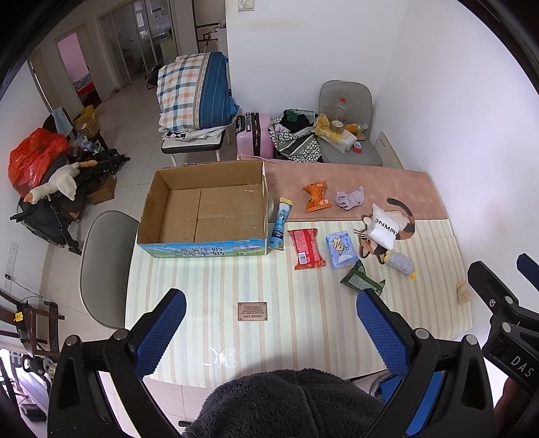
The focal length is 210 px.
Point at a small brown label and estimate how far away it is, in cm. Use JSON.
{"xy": [252, 311], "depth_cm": 48.9}
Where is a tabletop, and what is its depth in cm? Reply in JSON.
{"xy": [303, 337], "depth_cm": 46.2}
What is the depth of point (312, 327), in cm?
47.4
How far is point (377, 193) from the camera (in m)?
0.67
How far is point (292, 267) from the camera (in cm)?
54.5
